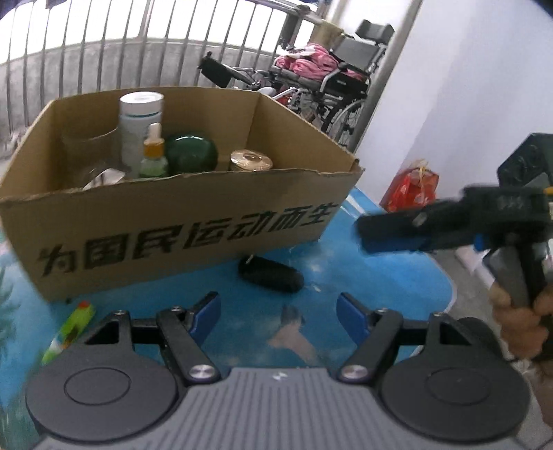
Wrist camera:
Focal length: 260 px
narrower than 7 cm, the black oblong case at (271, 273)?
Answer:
Yes
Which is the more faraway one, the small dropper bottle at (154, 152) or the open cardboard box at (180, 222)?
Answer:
small dropper bottle
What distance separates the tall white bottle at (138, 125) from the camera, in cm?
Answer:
23.9
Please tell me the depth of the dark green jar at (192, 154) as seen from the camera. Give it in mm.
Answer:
281
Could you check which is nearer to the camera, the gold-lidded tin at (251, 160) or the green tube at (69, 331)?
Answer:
green tube
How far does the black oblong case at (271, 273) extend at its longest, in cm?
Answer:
6.5
